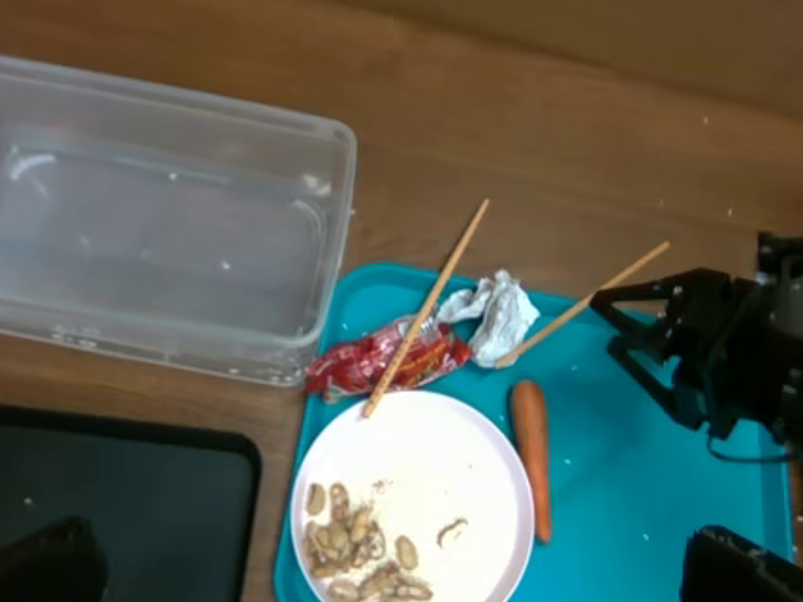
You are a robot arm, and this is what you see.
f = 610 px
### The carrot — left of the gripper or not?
no

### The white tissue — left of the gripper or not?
no

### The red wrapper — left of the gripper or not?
yes

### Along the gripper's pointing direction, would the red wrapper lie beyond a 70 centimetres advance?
no

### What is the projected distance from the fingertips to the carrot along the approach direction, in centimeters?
Approximately 34.9 centimetres.

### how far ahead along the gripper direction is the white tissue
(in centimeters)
About 37.7 centimetres, forward only.

